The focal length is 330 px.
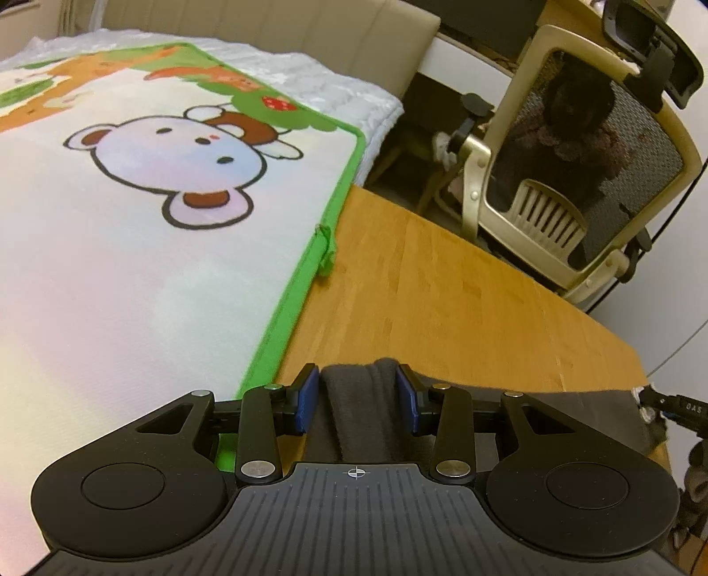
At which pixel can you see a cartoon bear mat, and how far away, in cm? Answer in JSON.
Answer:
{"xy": [155, 212], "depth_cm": 21.3}

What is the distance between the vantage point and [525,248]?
685 millimetres

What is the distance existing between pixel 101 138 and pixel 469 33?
161.0 cm

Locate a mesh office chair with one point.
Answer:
(575, 145)

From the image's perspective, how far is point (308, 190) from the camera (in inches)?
12.39

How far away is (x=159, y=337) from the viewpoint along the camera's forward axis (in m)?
0.16

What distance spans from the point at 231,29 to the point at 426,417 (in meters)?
1.44

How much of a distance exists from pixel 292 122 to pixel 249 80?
236mm

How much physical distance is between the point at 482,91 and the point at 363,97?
58.2 cm

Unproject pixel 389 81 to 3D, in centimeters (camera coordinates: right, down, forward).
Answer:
(12.9, -79.3, 106.0)

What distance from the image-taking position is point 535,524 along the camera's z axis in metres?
0.04

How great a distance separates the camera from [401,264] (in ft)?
1.04

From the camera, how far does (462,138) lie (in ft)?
2.30

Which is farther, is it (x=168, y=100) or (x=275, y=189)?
(x=168, y=100)

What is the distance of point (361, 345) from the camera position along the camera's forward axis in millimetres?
232

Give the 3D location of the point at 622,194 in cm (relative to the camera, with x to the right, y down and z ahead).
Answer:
(62.2, -21.7, 54.1)

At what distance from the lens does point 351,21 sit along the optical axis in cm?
90.9

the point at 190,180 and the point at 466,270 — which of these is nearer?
the point at 190,180

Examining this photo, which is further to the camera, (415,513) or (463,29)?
(463,29)
